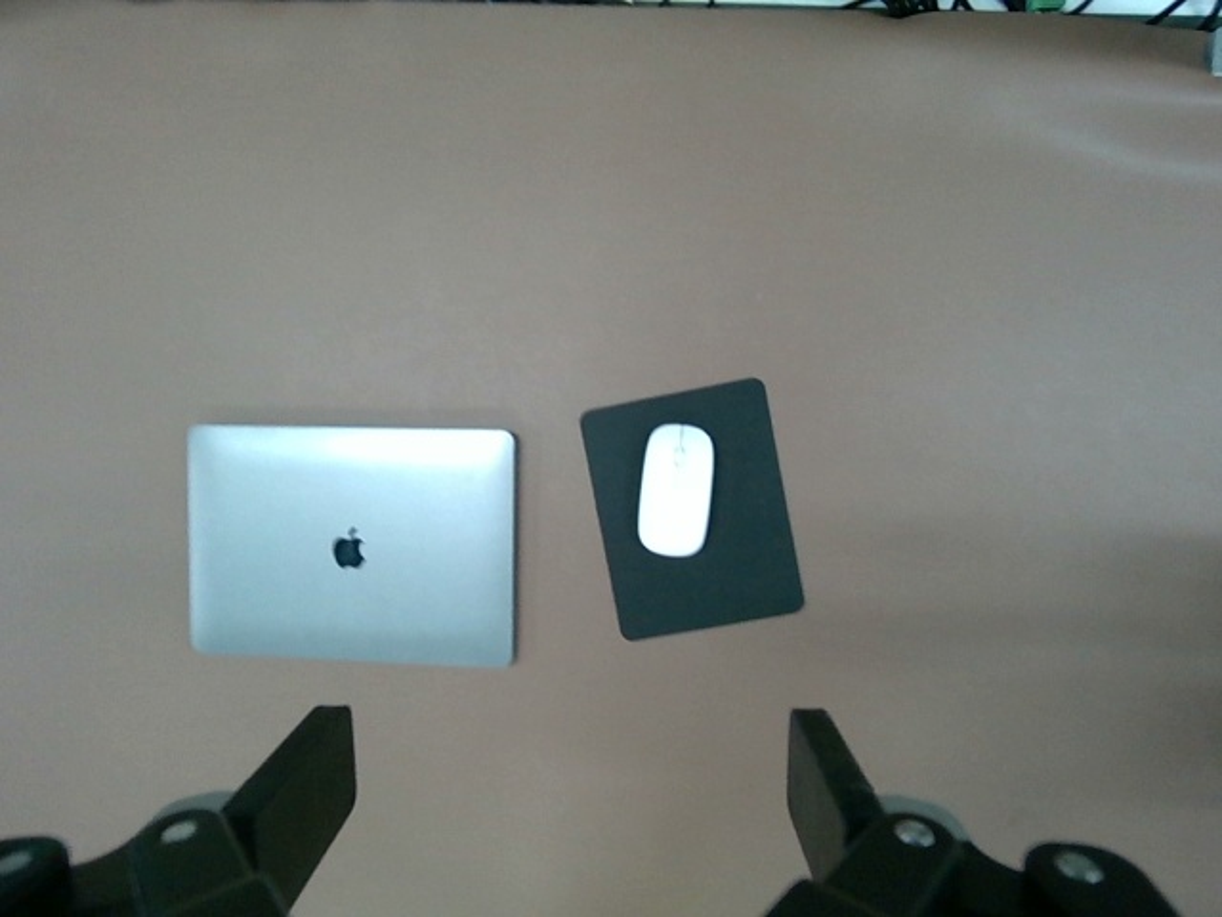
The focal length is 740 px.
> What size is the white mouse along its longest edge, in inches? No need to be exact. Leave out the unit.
4
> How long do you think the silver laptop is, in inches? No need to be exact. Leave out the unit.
12
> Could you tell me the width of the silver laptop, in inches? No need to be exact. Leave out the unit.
8
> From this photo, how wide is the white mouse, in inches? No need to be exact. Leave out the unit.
2
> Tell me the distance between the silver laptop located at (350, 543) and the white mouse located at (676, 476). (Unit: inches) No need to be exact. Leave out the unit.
12
